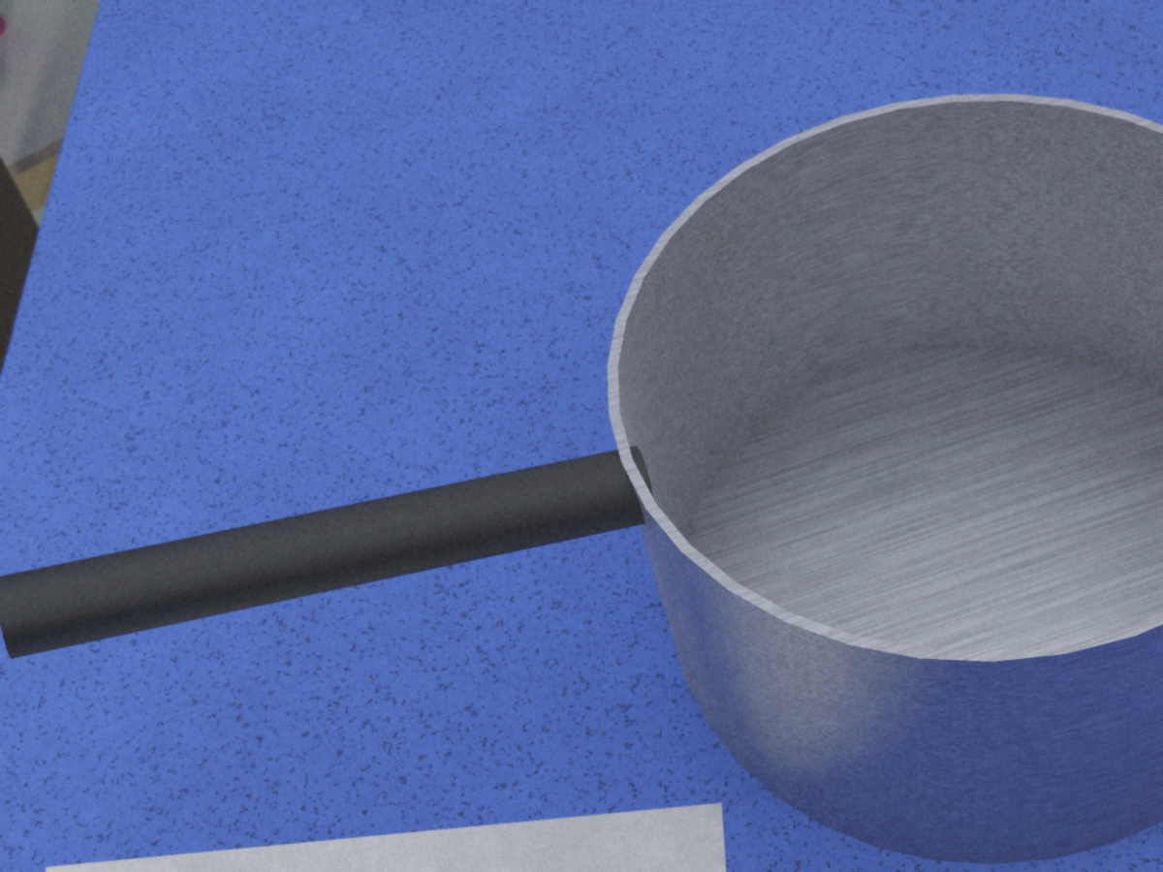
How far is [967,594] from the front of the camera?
2.048 ft

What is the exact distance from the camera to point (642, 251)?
0.74 metres

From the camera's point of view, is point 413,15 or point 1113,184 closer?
point 1113,184

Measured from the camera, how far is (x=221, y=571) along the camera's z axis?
0.51 meters

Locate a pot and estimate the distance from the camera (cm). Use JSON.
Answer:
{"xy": [849, 470], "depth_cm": 66.1}

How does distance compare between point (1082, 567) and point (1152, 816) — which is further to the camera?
point (1082, 567)

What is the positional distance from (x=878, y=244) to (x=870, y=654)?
7.64 inches

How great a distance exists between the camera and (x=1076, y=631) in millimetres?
610

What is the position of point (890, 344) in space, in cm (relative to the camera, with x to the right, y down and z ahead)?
(10.5, -3.1, 68.2)

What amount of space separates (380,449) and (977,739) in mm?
269

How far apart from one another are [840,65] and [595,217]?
120 millimetres

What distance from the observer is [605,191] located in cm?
76.8

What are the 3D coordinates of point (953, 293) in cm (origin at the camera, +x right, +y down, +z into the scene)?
(12.4, -4.8, 66.5)

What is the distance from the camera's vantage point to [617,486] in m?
0.54

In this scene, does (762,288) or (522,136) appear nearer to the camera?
(762,288)

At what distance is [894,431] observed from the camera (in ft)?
2.19

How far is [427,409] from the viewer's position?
2.343 ft

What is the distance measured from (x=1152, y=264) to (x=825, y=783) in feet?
0.64
